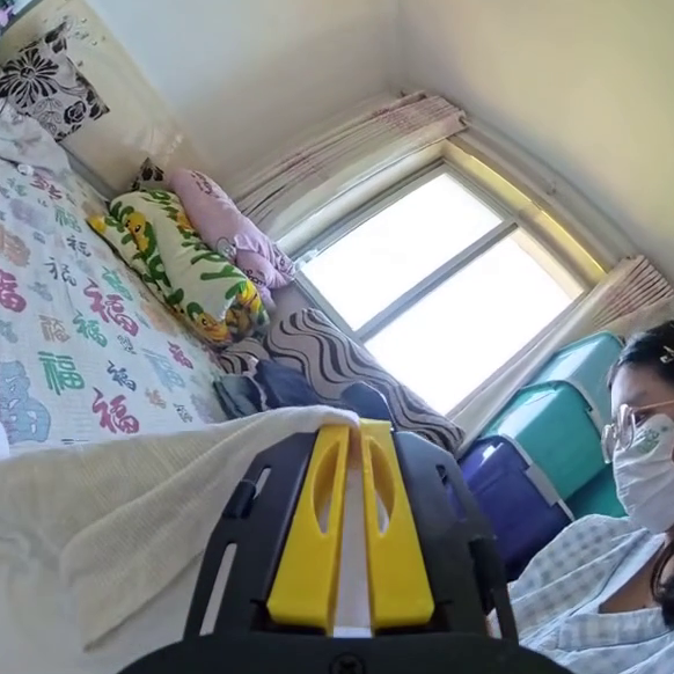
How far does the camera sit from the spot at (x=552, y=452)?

125.3 cm

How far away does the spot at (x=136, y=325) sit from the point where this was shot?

131.5 cm

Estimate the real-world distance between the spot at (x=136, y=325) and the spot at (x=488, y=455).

174.6 cm

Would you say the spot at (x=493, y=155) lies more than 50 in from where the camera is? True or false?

true

